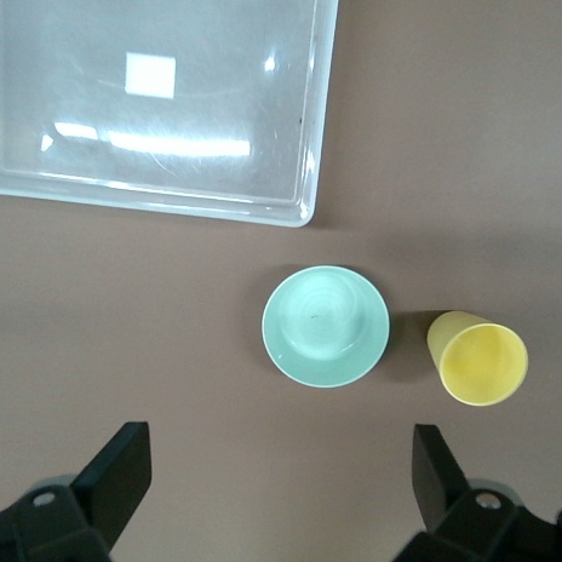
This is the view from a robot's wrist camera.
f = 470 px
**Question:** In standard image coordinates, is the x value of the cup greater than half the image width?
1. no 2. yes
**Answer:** 2.

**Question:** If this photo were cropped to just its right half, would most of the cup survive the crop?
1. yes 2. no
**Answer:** 1.

